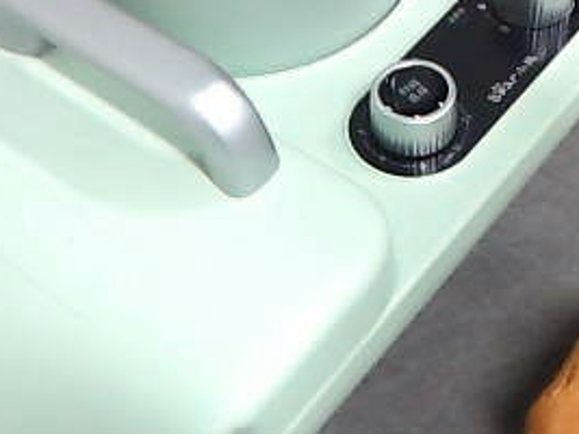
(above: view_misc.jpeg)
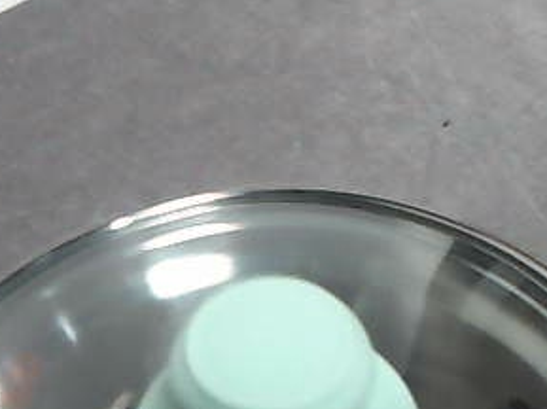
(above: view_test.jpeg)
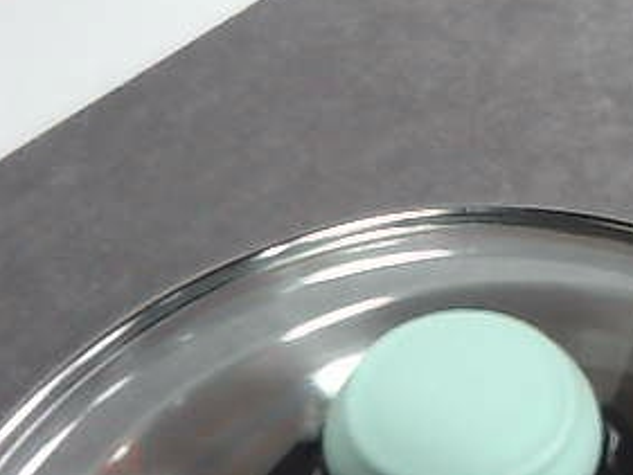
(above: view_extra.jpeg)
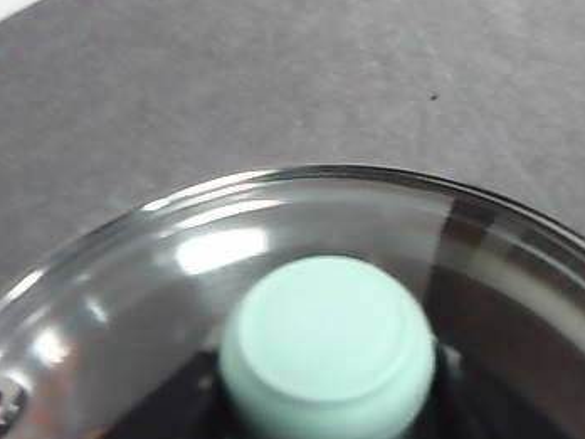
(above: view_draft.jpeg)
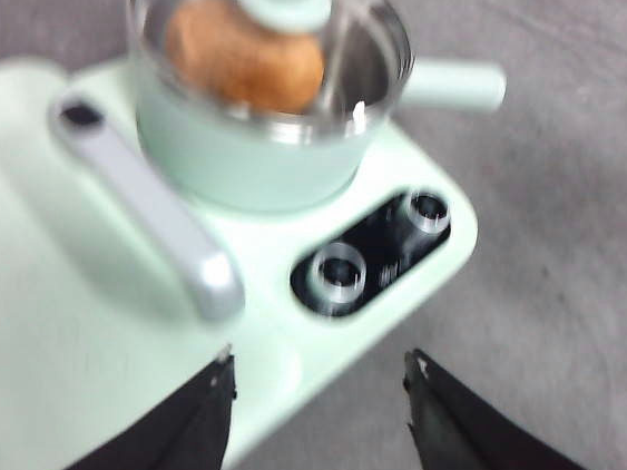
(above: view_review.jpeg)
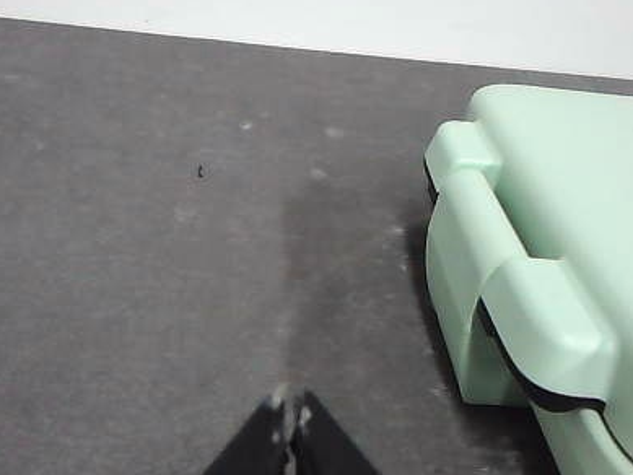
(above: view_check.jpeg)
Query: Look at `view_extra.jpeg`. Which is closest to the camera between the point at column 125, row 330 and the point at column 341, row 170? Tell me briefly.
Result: The point at column 125, row 330, it seems.
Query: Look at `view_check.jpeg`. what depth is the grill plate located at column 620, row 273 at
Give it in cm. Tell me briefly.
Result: 24.3 centimetres from the camera.
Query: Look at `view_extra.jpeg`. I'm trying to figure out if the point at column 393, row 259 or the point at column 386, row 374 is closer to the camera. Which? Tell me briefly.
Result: the point at column 386, row 374
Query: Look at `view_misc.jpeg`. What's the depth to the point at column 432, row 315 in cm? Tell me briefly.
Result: 40.0 centimetres.
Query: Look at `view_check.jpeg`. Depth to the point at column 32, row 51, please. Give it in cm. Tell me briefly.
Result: Roughly 60.7 centimetres from the viewpoint.
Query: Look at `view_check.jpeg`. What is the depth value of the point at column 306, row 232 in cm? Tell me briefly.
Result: That's 41.1 centimetres.
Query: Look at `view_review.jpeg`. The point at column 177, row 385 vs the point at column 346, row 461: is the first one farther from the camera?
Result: Nope
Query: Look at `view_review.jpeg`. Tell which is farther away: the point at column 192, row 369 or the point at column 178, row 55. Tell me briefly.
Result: The point at column 178, row 55.
